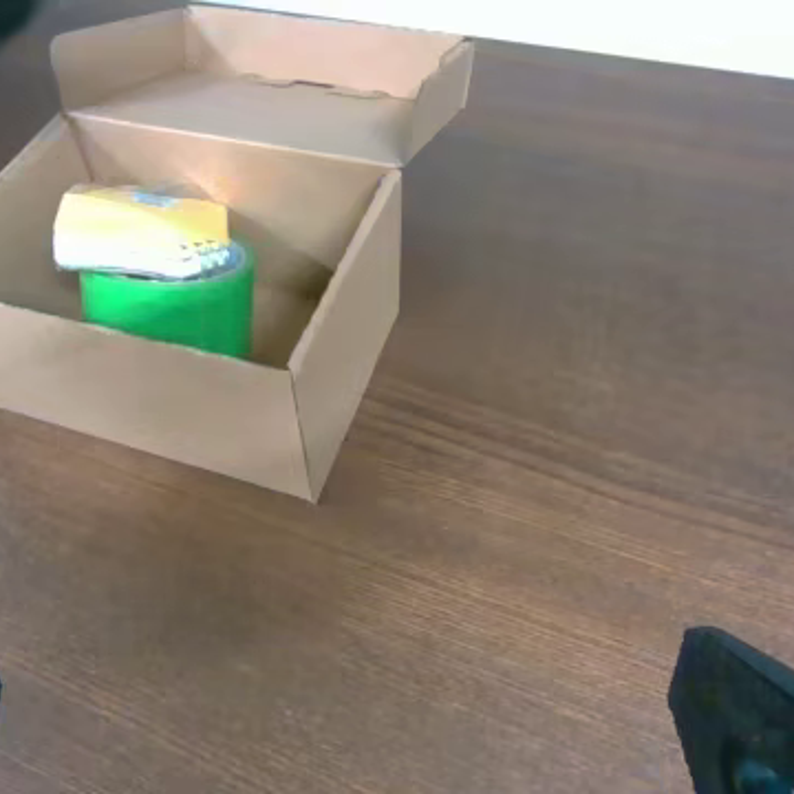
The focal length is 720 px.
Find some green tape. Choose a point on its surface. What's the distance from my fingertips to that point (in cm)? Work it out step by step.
Where the fingertips would meet: at (334, 657), depth ≈ 9.5 cm
Green tape: at (188, 312), depth ≈ 34.5 cm
Ahead = object depth - fingertip depth = 34.5 - 9.5 = 25.0 cm
Right of the fingertips ≈ -7.1 cm
Down from the fingertips ≈ -7.4 cm
Distance = √(ahead² + right² + down²) = √(25.0² + (-7.1)² + (-7.4)²) = 27.0 cm
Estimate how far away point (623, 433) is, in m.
0.361
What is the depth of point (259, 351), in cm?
40.7
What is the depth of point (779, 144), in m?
0.498
